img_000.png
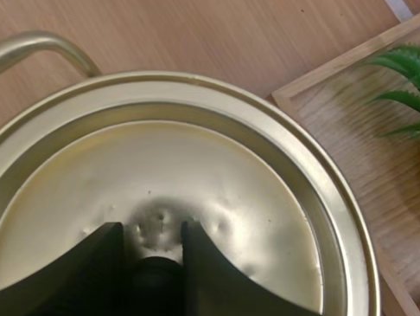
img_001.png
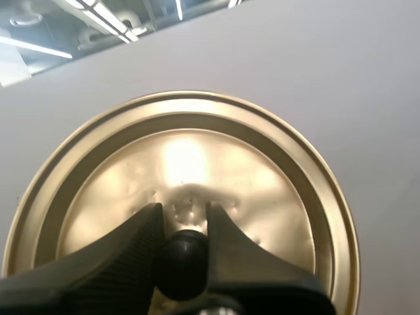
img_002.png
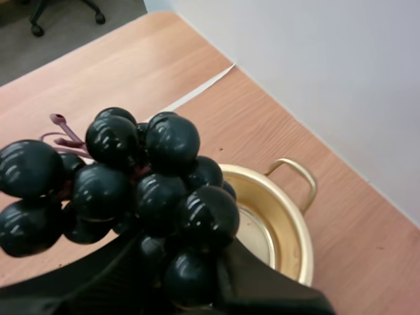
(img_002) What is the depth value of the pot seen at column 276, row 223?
9.4 inches

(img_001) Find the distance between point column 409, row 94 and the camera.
17.8 inches

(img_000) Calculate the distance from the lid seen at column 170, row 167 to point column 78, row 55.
2.2 inches

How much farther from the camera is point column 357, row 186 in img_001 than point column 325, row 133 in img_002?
5.7 inches

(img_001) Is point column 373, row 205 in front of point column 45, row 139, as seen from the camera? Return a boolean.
False

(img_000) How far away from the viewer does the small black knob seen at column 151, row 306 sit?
4.5 inches

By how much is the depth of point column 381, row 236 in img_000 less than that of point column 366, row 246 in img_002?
3.2 inches

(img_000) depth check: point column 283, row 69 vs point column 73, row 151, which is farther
Point column 283, row 69

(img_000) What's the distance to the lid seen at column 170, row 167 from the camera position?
5.4 inches

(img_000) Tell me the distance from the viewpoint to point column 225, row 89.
5.4 inches

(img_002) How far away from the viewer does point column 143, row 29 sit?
19.0 inches

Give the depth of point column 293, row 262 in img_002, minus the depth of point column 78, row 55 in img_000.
3.6 inches

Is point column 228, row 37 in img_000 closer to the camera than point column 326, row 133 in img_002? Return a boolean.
True

